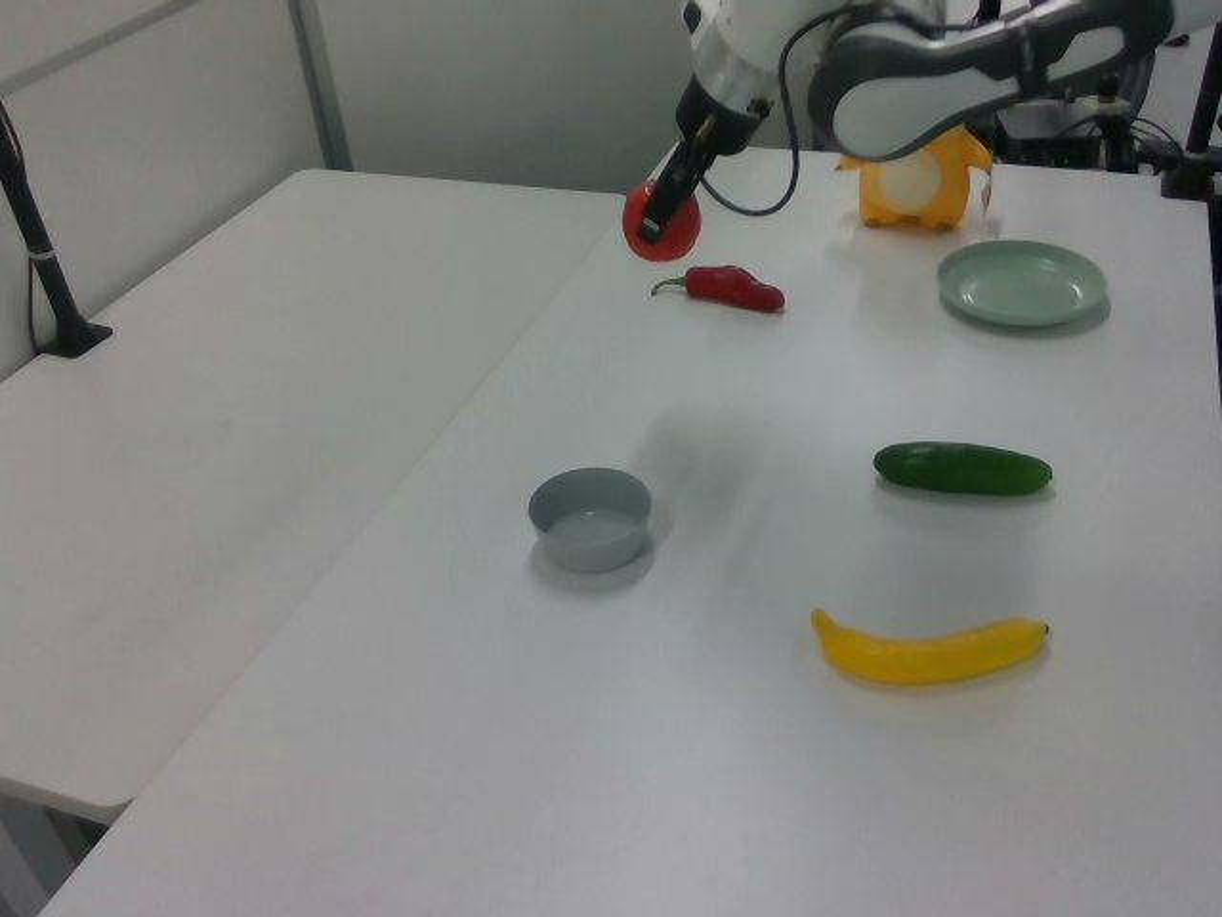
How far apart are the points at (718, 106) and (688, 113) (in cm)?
2.9
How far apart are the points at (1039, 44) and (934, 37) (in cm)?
9.9
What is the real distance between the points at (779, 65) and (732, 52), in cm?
4.1
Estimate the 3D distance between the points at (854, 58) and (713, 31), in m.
0.156
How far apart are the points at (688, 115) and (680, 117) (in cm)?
1.2
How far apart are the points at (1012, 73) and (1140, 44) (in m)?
0.088
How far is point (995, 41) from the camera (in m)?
0.841
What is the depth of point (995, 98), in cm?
86.8
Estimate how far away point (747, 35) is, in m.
0.952
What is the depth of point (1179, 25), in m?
0.836
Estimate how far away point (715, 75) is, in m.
0.988
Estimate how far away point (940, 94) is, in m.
0.867
